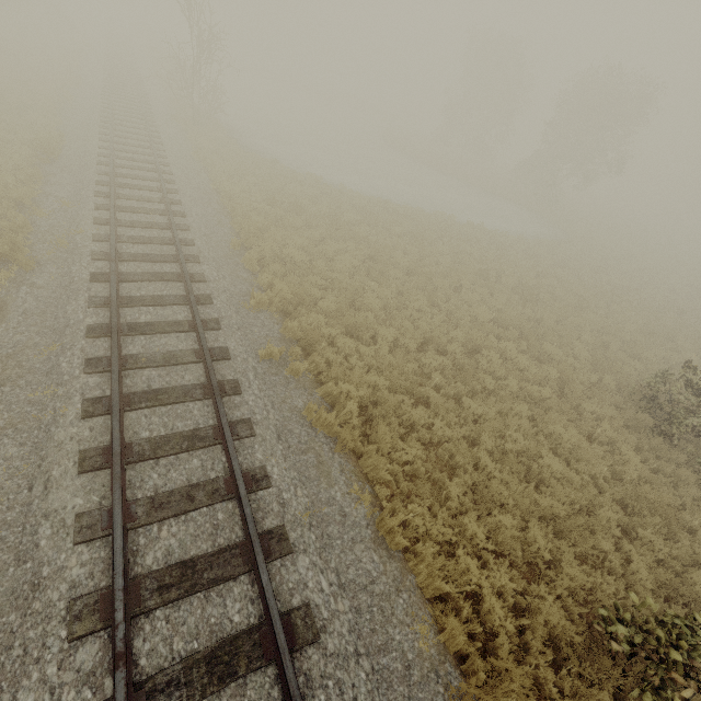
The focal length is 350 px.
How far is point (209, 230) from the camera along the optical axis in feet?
38.6

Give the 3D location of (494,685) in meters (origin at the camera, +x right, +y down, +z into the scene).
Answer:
(1.95, 4.52, 4.74)

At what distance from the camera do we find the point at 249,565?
461cm

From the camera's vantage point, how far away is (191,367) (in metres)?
6.93

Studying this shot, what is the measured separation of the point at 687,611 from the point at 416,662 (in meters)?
5.90

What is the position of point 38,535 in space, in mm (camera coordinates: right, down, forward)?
(-3869, 2291, 4352)

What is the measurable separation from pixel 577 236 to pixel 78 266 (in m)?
32.5

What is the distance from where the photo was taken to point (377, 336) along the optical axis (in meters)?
10.3

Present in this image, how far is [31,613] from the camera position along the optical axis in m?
3.81

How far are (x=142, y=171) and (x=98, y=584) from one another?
14.5 meters

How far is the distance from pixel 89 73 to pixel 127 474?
31.8 meters

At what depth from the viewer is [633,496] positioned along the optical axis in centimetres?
806

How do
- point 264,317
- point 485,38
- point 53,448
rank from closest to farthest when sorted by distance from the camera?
1. point 53,448
2. point 264,317
3. point 485,38

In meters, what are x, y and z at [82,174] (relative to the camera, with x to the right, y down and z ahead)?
(-9.26, -6.08, 12.12)

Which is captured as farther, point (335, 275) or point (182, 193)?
point (182, 193)

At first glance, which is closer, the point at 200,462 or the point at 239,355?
the point at 200,462

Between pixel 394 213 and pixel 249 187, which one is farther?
pixel 394 213

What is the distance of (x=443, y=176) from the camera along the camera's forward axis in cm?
3478

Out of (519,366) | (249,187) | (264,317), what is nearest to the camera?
(264,317)

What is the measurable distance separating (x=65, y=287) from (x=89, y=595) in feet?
21.6

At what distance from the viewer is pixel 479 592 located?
5547mm
